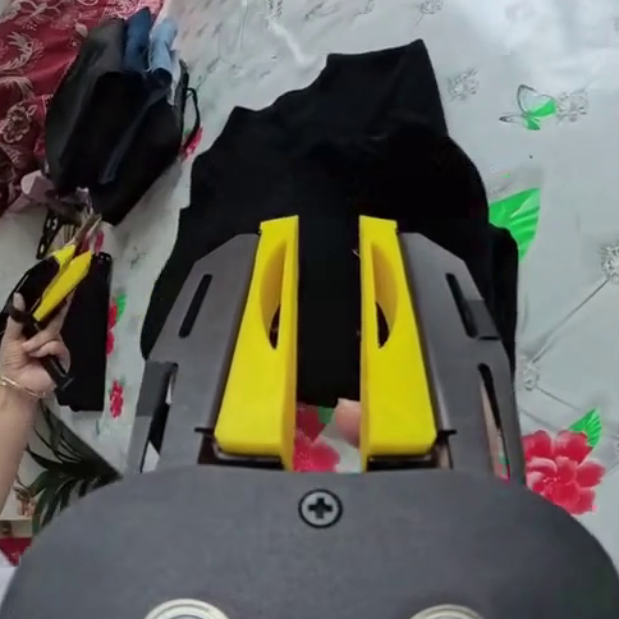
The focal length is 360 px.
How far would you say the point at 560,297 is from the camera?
0.262m

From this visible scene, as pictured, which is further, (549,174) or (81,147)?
(81,147)

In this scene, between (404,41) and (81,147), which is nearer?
(404,41)

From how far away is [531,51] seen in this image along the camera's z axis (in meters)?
0.270

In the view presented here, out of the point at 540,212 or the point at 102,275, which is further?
the point at 102,275

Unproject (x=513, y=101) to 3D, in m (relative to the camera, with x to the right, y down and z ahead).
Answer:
(0.212, -0.199, 0.288)

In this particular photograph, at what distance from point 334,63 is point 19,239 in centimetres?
169.5

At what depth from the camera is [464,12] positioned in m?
0.319

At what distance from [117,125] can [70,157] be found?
137mm

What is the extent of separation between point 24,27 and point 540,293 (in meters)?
1.950

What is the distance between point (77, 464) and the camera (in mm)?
1409

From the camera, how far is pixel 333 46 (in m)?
0.464

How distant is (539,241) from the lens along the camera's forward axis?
0.275 metres

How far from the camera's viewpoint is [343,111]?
1.388 feet

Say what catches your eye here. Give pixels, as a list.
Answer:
- black sweater (357, 143)

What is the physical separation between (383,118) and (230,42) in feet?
1.946

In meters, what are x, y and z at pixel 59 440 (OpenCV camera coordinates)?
(-1.091, 0.640, 1.351)

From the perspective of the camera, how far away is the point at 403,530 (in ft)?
0.164
